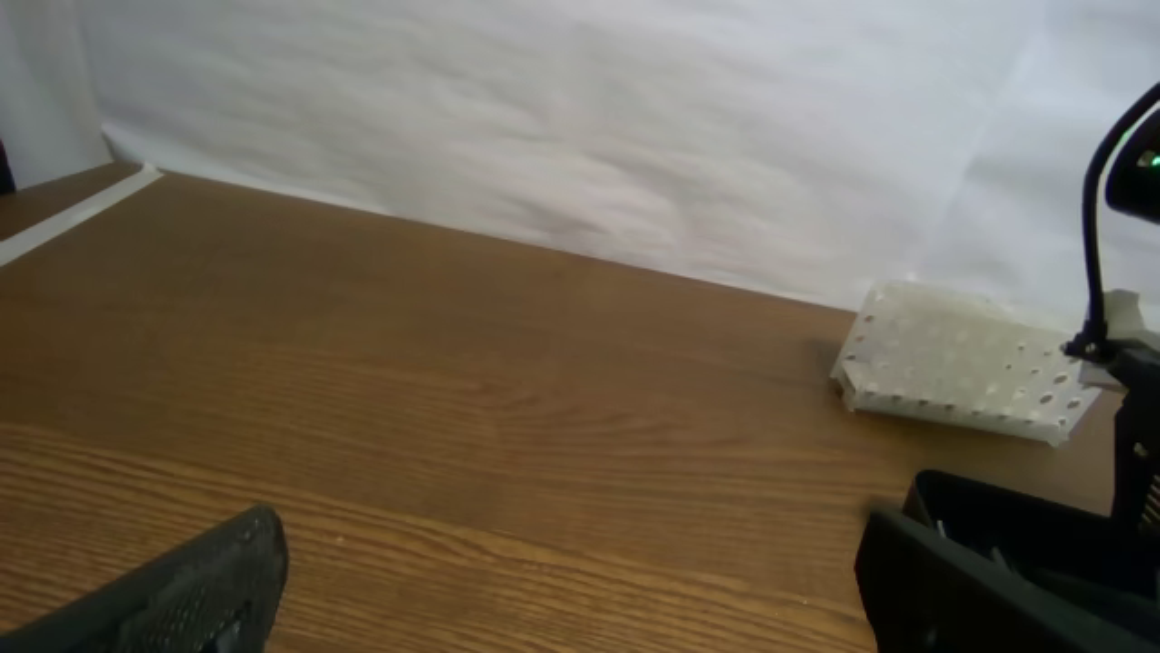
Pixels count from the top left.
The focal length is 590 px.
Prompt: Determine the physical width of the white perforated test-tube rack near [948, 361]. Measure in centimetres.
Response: 10

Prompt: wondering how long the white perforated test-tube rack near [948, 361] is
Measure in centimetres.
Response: 17

